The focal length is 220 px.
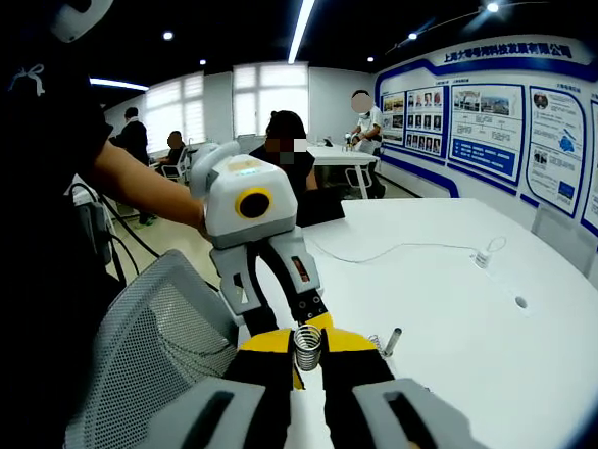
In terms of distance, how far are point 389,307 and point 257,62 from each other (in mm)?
4997

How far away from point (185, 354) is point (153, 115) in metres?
5.453

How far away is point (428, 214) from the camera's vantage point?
28.21 inches

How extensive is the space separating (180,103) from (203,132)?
96.0 centimetres

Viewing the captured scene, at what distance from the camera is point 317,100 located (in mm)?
4068

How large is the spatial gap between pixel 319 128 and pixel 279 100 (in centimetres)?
107.7

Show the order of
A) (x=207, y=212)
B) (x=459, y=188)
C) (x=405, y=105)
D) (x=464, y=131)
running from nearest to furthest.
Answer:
(x=207, y=212) < (x=464, y=131) < (x=459, y=188) < (x=405, y=105)

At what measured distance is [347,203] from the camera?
2.727 ft

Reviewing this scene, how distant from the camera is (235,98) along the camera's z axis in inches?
153.96

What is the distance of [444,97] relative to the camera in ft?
6.726

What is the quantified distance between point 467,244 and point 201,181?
0.699 meters

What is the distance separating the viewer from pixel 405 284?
396 millimetres

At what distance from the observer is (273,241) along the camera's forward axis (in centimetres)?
18.7

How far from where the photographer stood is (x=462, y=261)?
44.0 centimetres

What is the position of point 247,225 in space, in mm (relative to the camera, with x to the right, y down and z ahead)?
(-40, 0, 166)

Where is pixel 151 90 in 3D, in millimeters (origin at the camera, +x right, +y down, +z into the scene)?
(-3509, -3151, 3420)

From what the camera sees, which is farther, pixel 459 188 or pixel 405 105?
pixel 405 105

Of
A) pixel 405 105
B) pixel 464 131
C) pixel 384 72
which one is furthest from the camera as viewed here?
pixel 384 72

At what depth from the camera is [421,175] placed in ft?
9.859

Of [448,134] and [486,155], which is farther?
[448,134]

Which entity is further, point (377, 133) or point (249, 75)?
point (249, 75)

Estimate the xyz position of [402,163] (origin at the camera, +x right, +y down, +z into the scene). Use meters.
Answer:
(1.887, -1.128, 3.520)

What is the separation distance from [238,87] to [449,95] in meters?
3.974
